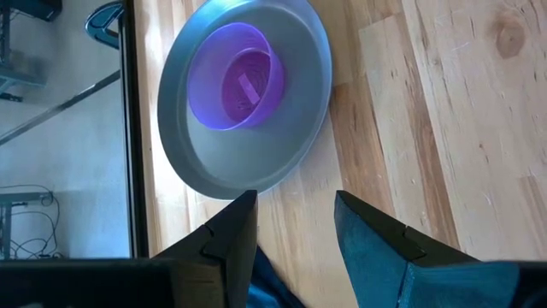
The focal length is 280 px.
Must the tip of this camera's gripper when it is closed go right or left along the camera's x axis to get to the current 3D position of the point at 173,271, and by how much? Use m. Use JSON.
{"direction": "left", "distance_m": 0.023}

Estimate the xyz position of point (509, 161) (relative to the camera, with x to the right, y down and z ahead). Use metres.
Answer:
(0.182, 0.004, 0.212)

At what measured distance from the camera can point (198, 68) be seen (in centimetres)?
33.5

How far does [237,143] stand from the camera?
1.147 ft

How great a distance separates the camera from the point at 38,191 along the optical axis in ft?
8.78

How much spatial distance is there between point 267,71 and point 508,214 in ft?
0.87

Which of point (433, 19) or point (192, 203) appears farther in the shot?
point (192, 203)

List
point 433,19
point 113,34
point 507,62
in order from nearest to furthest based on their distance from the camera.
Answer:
point 507,62
point 433,19
point 113,34

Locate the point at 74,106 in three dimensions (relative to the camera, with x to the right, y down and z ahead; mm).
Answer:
(-1795, -445, 2447)

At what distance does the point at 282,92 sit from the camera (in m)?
0.32

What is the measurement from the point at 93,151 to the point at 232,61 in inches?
93.02

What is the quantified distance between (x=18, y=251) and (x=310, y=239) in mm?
3597

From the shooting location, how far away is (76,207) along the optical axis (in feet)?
7.56

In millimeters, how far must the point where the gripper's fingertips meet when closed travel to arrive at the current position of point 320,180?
185

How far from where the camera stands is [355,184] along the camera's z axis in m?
0.27

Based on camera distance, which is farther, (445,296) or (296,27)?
(296,27)

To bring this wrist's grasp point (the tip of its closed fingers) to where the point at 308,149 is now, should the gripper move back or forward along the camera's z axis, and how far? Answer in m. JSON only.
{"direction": "forward", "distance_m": 0.175}

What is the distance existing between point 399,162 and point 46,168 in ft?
10.90

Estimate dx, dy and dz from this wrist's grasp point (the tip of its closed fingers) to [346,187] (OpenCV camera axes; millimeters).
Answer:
(60, 12, 167)

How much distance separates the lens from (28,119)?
2923 millimetres

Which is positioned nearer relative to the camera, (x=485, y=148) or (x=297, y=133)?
(x=485, y=148)

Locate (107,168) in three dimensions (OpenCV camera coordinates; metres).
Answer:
(-1.294, 0.096, 2.111)

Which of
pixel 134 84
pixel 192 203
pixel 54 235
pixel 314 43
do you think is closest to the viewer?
pixel 314 43

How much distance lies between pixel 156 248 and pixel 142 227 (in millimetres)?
42

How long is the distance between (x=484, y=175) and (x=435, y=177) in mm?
34

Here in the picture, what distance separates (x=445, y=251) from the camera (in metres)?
0.06

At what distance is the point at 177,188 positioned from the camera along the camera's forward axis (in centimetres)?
40.3
